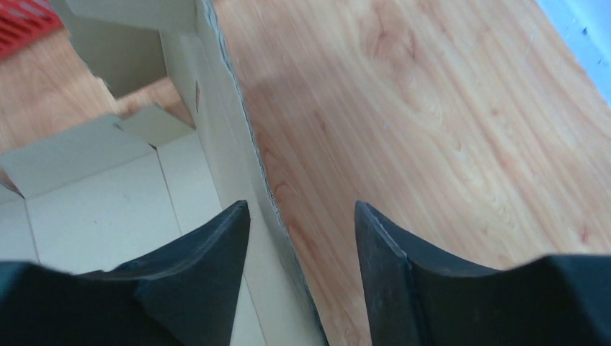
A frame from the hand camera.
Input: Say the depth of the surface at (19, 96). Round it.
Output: The depth is 0.38 m.
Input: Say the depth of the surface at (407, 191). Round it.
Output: The depth is 0.33 m.
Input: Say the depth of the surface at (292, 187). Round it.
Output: The depth is 0.34 m.
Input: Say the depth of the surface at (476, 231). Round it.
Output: The depth is 0.32 m.
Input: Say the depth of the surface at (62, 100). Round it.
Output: The depth is 0.37 m.
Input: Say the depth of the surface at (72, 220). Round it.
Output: The depth is 0.36 m.
